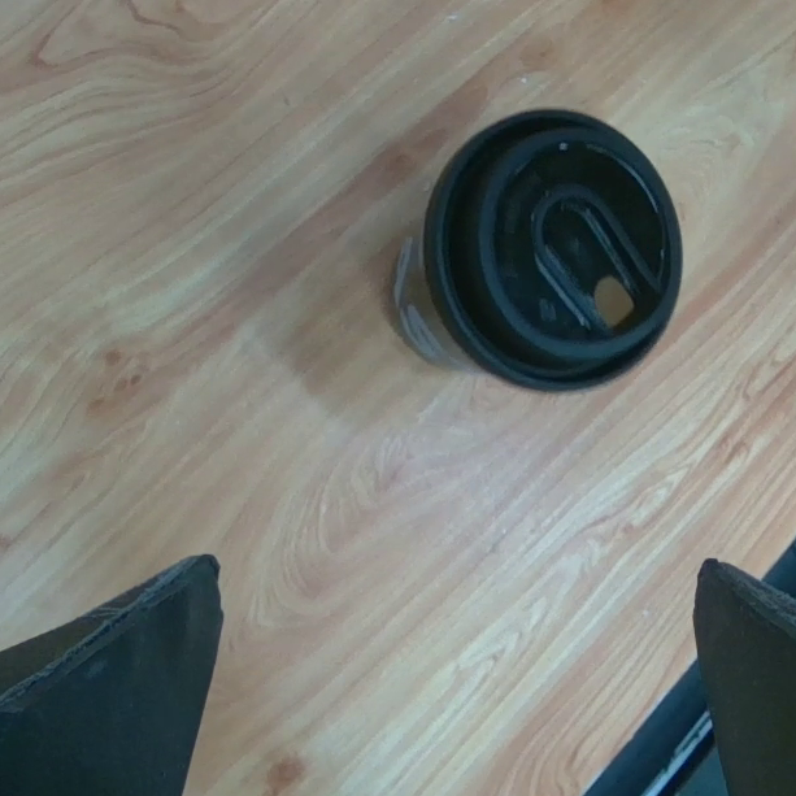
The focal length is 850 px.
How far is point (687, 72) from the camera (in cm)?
40.3
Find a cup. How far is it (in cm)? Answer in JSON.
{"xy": [552, 249], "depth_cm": 25.8}
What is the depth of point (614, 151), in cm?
26.0
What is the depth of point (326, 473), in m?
0.35
